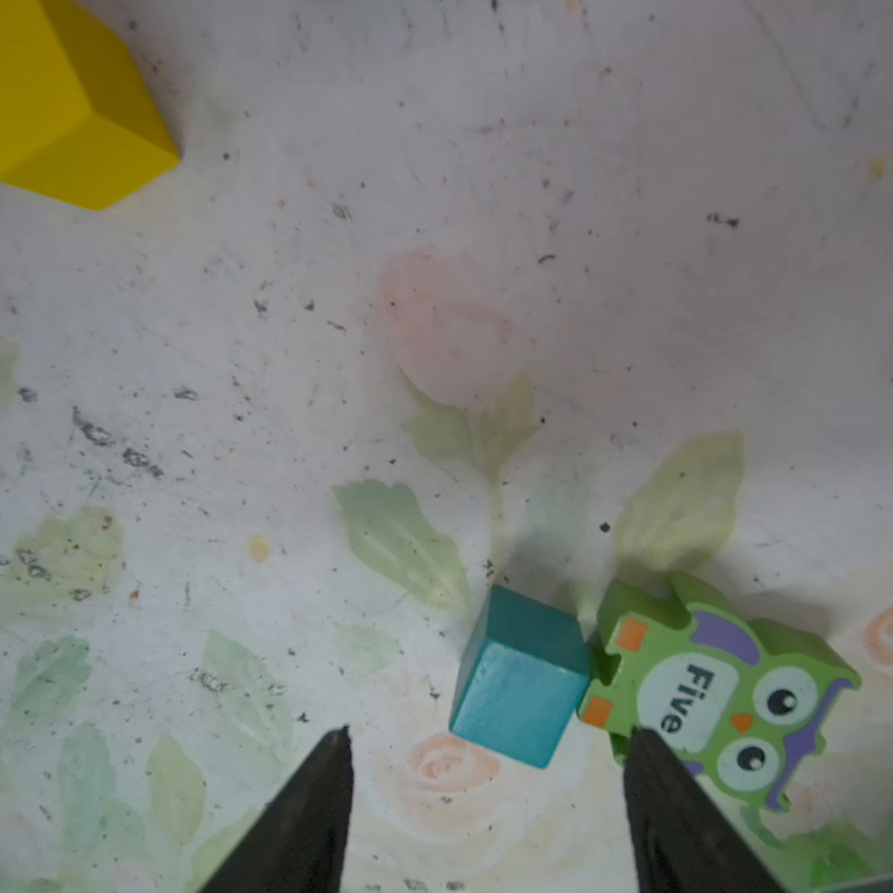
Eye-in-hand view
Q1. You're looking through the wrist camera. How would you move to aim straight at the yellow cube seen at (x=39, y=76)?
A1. left: 96 mm and up: 111 mm

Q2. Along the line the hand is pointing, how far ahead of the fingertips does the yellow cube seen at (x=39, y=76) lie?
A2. 74 mm

